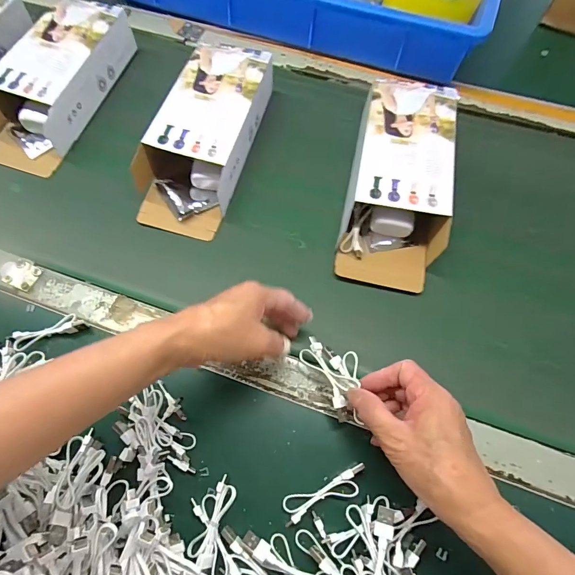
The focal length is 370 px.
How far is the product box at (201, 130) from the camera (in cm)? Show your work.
Edges: (234, 46), (161, 230)
Real size ≈ 23.9 cm
Size in the image = √((234 − 161)² + (230 − 46)²) = 198 px
Distance from the camera = focal length × real size ÷ size in the image = 370 × 23.9 ÷ 198 = 44.7 cm
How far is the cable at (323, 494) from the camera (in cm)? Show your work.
Edges: (282, 506), (364, 469)
Real size ≈ 7.6 cm
Size in the image = √((364 − 282)² + (506 − 469)²) = 90 px
Distance from the camera = focal length × real size ÷ size in the image = 370 × 7.6 ÷ 90 = 31.2 cm
